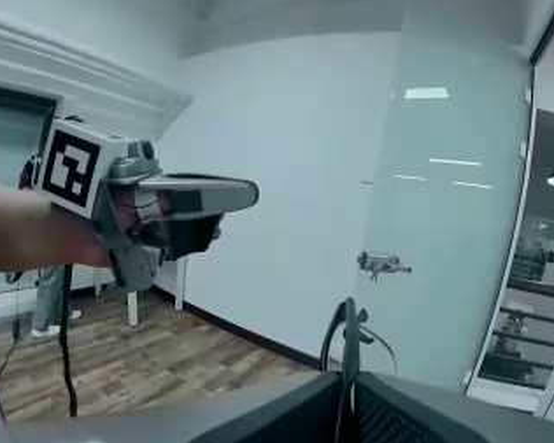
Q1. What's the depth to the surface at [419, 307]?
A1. 1103 millimetres, roughly.

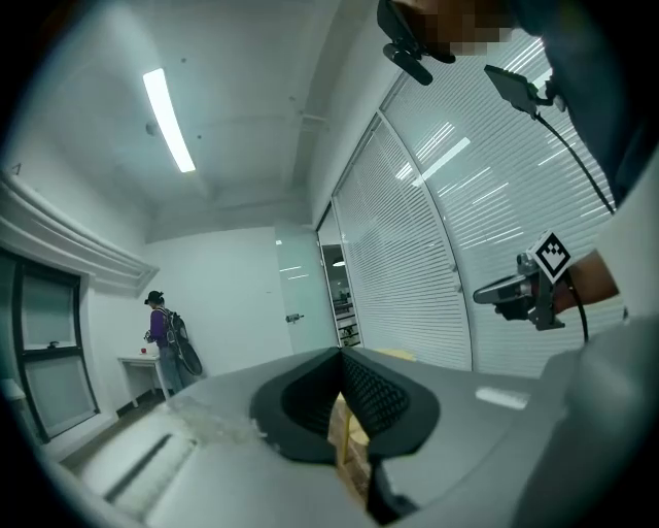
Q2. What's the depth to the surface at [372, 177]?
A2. 1147 millimetres, roughly.

